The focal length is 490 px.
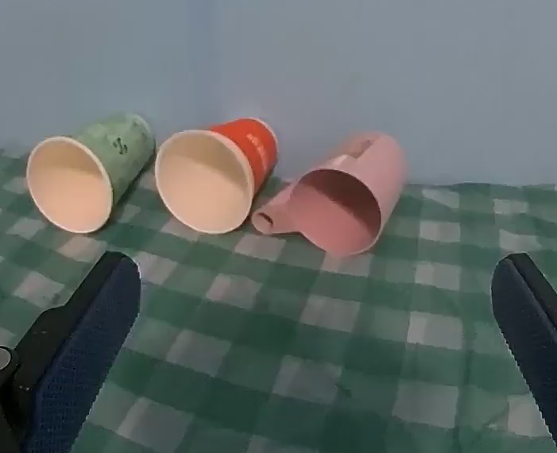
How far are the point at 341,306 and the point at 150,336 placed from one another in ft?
0.423

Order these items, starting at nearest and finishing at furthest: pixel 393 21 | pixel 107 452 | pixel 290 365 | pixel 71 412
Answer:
pixel 71 412 < pixel 107 452 < pixel 290 365 < pixel 393 21

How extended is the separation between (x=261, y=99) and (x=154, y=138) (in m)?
0.131

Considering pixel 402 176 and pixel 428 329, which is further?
pixel 402 176

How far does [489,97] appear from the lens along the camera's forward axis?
1.350 feet

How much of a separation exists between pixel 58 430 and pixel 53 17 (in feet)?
1.648

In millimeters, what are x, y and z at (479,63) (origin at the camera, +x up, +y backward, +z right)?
(142, -396, 181)

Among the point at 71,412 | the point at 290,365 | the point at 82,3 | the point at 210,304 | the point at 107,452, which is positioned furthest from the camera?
the point at 82,3

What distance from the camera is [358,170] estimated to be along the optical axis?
349 millimetres

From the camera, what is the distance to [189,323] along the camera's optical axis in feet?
1.063

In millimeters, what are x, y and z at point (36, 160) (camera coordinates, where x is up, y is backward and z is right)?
(49, -390, -212)

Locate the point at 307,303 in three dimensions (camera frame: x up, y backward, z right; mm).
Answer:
(-53, -338, 20)

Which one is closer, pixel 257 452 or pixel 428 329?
pixel 257 452

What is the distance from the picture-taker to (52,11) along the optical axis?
454 mm

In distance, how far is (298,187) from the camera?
1.243ft

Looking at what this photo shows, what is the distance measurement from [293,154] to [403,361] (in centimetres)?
25.7

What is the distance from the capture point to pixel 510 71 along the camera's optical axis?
39.4 centimetres

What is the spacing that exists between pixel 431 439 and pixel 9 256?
1.137ft

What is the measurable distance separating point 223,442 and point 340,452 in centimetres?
6.1

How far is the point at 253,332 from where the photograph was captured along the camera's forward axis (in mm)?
316

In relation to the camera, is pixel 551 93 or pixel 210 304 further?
pixel 551 93

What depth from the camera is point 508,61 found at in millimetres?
389

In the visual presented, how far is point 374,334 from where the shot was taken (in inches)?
12.16
